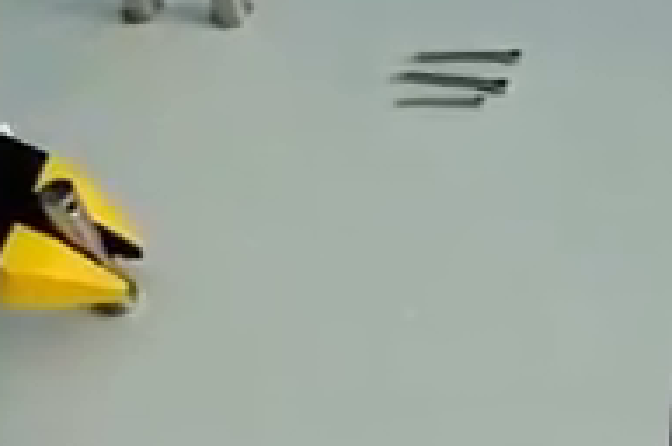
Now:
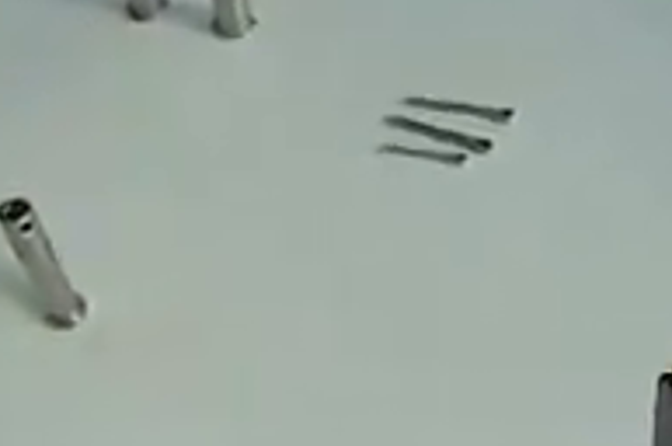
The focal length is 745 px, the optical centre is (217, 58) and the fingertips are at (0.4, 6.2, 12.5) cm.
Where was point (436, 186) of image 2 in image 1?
[453, 133]
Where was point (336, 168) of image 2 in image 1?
[351, 130]
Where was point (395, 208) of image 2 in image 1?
[414, 160]
